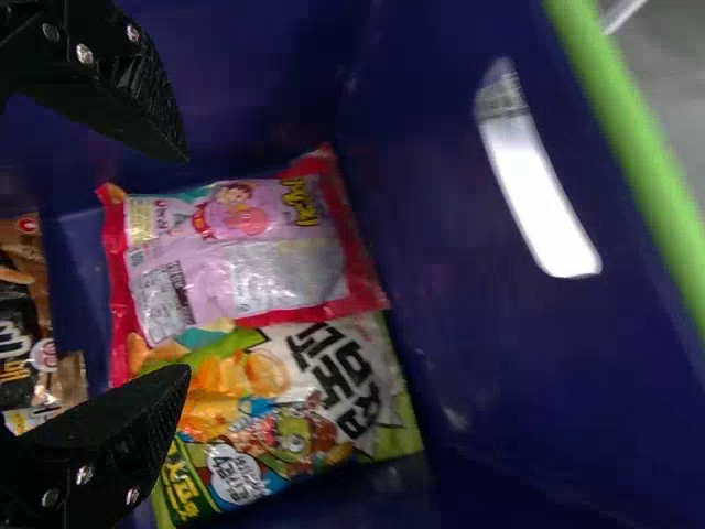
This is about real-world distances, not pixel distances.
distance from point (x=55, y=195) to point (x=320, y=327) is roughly 25.9cm
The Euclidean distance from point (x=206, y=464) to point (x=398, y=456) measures 16.5cm.
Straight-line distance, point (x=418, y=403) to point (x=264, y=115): 29.7cm.
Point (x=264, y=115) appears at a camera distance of 37.3cm.
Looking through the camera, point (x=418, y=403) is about 41.1cm away.
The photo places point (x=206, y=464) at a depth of 34.8cm.
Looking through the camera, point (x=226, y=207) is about 37.5cm away.
